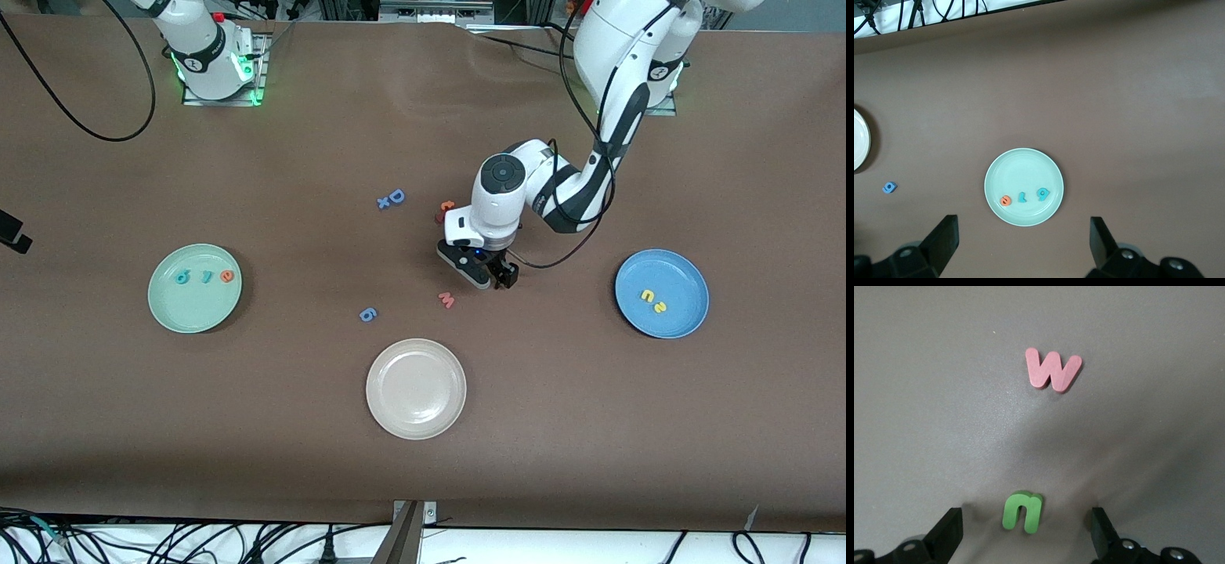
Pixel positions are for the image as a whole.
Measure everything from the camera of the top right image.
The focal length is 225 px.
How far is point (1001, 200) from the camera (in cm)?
57.8
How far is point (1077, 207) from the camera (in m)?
0.578
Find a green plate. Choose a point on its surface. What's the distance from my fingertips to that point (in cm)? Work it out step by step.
Where the fingertips would meet: at (1026, 221), depth ~ 16.4 cm
Green plate: at (1024, 168), depth ~ 57.7 cm
Ahead = object depth - fingertip depth = 57.7 - 16.4 = 41.3 cm
Right of the fingertips ~ -3.1 cm
Down from the fingertips ~ 1.4 cm
Total distance = sqrt(ahead**2 + right**2 + down**2) = sqrt(41.3**2 + (-3.1)**2 + 1.4**2) = 41.4 cm
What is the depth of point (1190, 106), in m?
0.547
